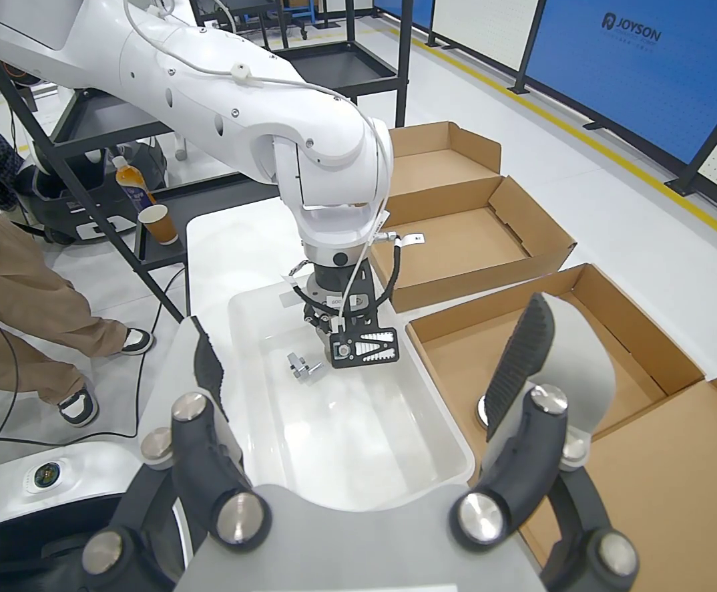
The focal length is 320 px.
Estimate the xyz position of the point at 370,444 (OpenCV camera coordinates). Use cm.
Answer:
(1.1, 17.9, 39.5)

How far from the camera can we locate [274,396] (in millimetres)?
429

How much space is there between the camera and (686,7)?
1.27 metres

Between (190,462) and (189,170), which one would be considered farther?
(189,170)

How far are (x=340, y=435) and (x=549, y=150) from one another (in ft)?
7.06

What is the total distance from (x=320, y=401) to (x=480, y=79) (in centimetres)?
304.0

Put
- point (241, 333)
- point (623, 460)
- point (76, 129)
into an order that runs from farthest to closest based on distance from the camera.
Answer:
point (76, 129), point (241, 333), point (623, 460)

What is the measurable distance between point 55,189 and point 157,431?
1.80 meters

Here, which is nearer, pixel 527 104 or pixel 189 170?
pixel 189 170

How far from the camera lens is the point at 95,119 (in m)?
0.71

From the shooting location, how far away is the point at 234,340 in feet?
1.43

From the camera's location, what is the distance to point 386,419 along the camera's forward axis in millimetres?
411

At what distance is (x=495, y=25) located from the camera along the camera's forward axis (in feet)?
7.51

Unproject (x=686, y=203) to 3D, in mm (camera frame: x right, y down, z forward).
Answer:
(1729, -479, 1517)

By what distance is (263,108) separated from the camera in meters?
0.24

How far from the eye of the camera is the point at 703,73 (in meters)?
1.33

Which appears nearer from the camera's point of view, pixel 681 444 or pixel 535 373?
pixel 535 373

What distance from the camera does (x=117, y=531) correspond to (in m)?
0.07

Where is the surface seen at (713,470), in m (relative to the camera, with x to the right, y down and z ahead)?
(0.353, 0.176, 0.289)

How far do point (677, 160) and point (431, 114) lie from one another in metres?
1.50

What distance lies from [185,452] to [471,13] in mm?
3487

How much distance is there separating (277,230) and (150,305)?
0.95m

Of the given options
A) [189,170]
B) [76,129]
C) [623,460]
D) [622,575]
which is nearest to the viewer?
[622,575]
